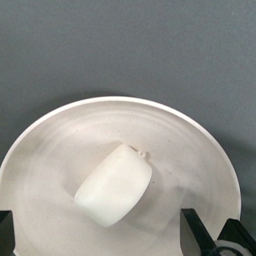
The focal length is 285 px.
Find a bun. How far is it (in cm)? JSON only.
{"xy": [114, 193], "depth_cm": 22.0}
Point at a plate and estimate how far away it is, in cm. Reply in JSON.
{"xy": [40, 161], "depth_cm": 23.2}
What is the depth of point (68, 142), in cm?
23.0
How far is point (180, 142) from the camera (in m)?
0.23
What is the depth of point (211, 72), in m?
0.22
